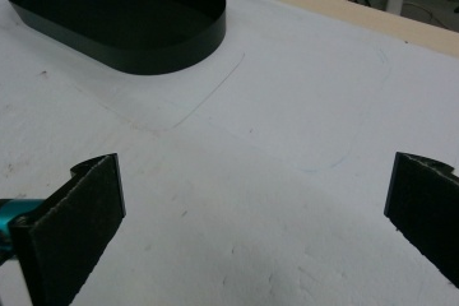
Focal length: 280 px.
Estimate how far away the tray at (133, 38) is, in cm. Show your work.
True size ≈ 19.7 cm
Opposite edges: (51, 37), (223, 37)
Apparent size = 223 − 51 = 172 px
Distance from the camera = focal length × true size ÷ apparent size = 280 × 19.7 ÷ 172 = 32.1 cm
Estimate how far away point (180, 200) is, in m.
0.200
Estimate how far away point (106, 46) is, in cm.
26.0
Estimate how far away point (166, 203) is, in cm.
19.9
